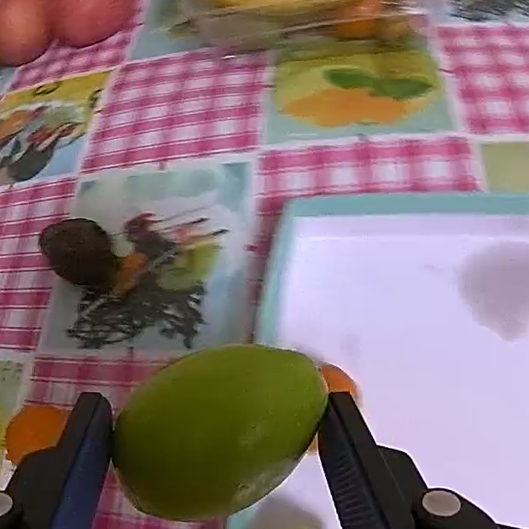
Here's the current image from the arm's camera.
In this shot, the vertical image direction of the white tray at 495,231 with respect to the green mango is up.
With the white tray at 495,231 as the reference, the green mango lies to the left in the picture.
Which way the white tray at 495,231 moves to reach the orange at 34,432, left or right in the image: left.
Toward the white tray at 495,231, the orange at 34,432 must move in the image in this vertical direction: up.
